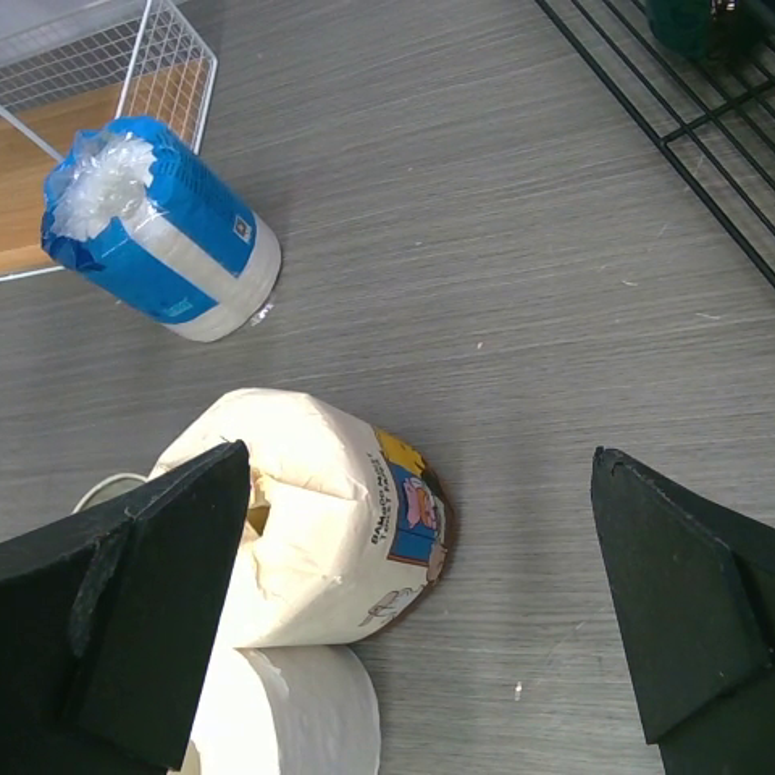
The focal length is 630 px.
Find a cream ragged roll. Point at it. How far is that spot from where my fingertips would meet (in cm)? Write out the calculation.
Where the fingertips would meet: at (415, 463), depth: about 14.9 cm
Cream ragged roll: at (347, 525), depth: about 25.8 cm
Forward = object depth - fingertip depth = 25.8 - 14.9 = 10.9 cm
Right of the fingertips: about -3.0 cm
Down from the fingertips: about 3.9 cm
Total distance = sqrt(forward^2 + right^2 + down^2) = sqrt(10.9^2 + (-3.0)^2 + 3.9^2) = 12.0 cm
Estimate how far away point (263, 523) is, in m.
0.277
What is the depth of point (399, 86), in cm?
48.4
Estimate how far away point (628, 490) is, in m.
0.123
